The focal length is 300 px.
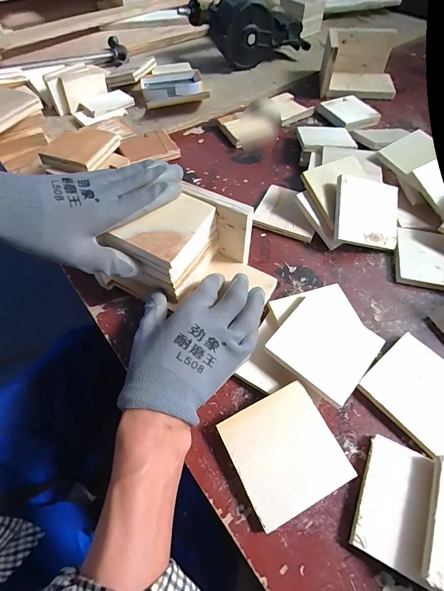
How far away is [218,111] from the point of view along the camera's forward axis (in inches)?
24.44

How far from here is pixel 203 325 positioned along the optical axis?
0.279m

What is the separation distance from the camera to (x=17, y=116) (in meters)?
0.471

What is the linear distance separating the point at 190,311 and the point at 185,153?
0.385 metres

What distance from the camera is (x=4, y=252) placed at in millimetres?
1220

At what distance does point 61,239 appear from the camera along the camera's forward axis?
0.877 ft

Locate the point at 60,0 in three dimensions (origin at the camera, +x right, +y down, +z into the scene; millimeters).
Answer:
(-413, -758, 770)

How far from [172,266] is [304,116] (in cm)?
50.1

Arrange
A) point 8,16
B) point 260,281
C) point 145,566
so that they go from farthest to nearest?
point 8,16, point 260,281, point 145,566

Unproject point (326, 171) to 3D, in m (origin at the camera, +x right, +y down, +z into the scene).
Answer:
(0.145, -0.172, 0.417)

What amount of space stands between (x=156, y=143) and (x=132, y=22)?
0.548 metres

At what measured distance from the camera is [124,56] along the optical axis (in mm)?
718

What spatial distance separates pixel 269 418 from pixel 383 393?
120mm

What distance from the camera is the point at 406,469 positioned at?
263mm

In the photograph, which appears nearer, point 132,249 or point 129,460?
point 129,460

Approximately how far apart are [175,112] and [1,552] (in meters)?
0.710

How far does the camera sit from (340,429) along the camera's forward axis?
292 millimetres

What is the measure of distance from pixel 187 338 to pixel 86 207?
153 millimetres

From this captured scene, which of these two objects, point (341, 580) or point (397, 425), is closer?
point (341, 580)

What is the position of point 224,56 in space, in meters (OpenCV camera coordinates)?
(0.005, -0.573, 0.720)

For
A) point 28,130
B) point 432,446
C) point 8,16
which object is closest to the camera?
point 432,446

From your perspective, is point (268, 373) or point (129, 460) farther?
point (268, 373)

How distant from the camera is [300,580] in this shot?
0.766 ft
